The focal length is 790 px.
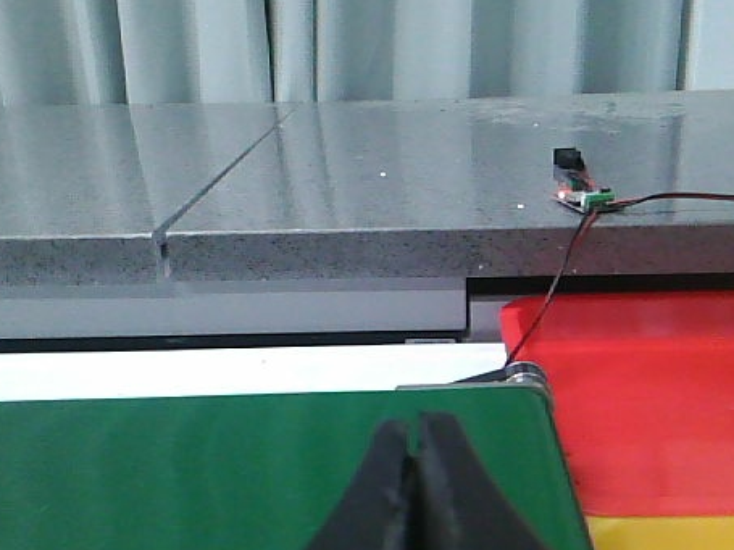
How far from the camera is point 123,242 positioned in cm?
58.8

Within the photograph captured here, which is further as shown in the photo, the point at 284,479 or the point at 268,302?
the point at 268,302

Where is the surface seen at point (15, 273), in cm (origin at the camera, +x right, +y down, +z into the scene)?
(-25.8, -0.1, 60.4)

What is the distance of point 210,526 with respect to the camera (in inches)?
12.36

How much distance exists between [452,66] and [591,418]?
2.626ft

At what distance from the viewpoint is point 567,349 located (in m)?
0.578

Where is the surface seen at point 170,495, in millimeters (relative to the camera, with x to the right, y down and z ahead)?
(-80, 90, 333)

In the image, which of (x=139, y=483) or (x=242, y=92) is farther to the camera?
(x=242, y=92)

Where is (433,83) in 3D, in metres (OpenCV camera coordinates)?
(0.101, -0.293, 1.206)

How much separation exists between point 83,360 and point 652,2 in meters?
0.948

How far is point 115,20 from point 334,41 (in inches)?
13.29

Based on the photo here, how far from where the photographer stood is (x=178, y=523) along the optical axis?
317 mm

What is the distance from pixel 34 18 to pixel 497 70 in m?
0.701

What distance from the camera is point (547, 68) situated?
1.187 meters

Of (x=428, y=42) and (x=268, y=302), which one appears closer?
(x=268, y=302)

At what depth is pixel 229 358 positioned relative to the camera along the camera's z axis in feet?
1.974

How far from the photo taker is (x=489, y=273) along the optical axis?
0.571m

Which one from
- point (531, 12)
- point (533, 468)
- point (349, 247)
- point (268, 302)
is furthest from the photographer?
point (531, 12)

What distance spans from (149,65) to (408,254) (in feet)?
2.615

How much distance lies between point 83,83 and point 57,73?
0.050 m

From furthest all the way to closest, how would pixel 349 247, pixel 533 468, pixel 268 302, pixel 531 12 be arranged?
pixel 531 12, pixel 268 302, pixel 349 247, pixel 533 468

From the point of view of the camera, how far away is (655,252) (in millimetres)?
554

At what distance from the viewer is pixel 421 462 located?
9.7 centimetres
